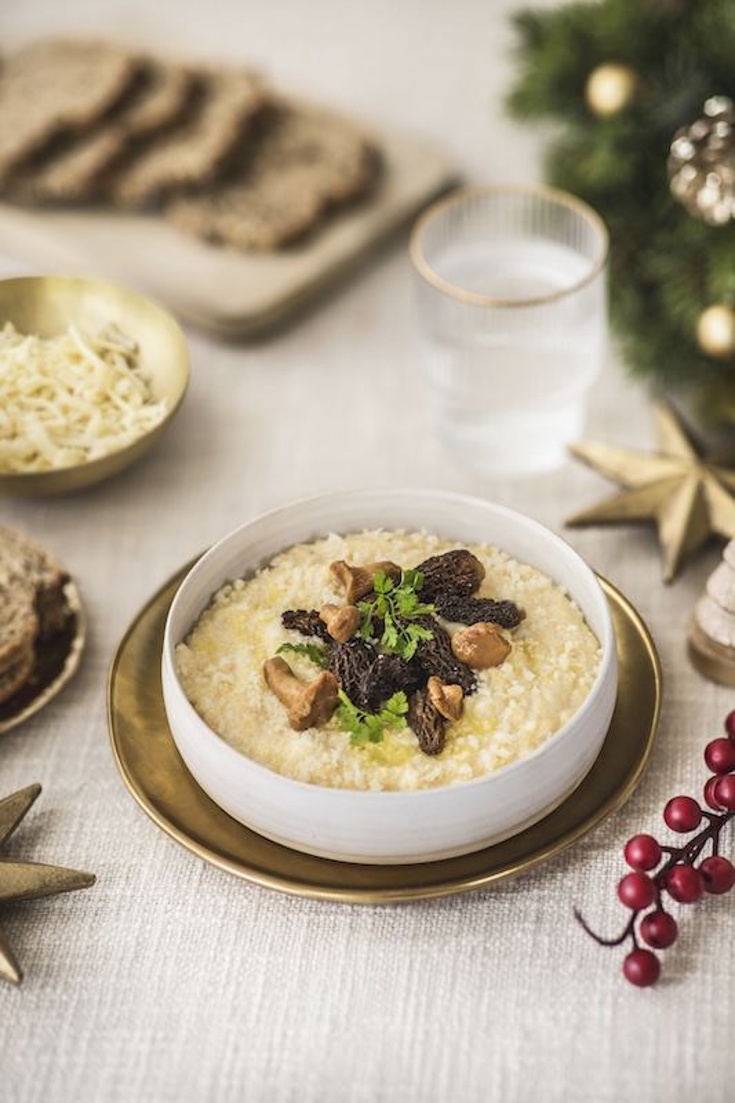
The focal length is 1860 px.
the morel mushroom at pixel (479, 610) depth (from camera) = 0.68 m.
measured distance the glass of water at pixel (509, 321) to the white ceramic bowl at pixel (415, 808) = 0.28 m.
viewer distance to the dark rye bread slice at pixel (283, 179) = 0.98 m.
point-to-point distance the morel mushroom at pixel (479, 610)–the gold rimmed plate at pixel (352, 878) = 0.11 m.
